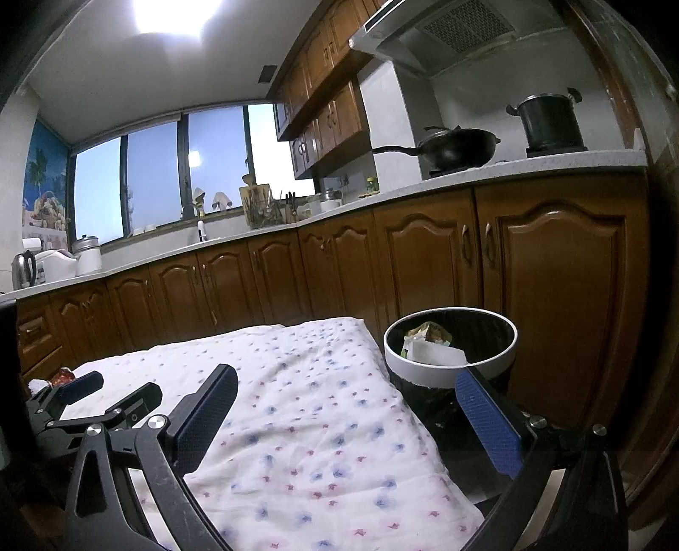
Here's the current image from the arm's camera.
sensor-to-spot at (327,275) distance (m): 1.49
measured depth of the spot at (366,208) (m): 1.00
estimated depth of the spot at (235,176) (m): 2.11
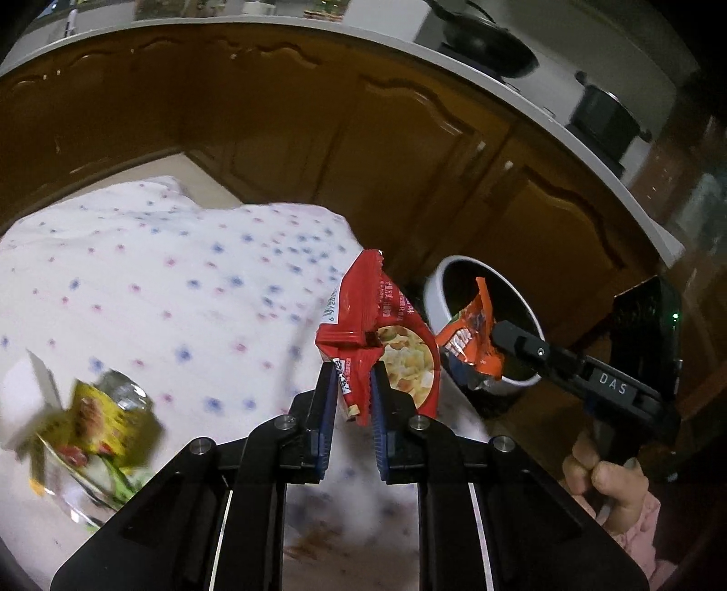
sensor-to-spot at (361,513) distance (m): 0.16
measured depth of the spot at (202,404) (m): 0.18
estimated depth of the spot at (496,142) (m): 0.46
